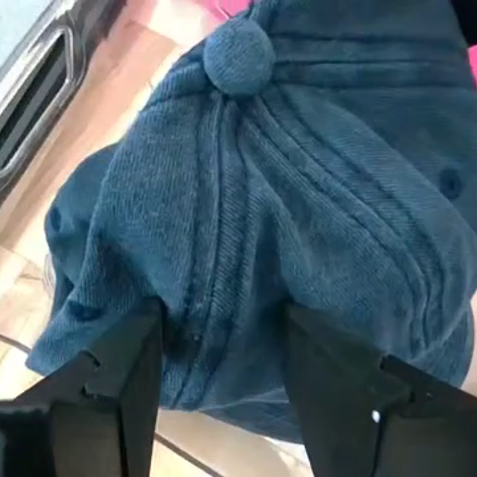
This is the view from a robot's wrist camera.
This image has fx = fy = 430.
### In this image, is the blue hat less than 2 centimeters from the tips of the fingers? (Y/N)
N

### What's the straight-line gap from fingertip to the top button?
~6.5 centimeters

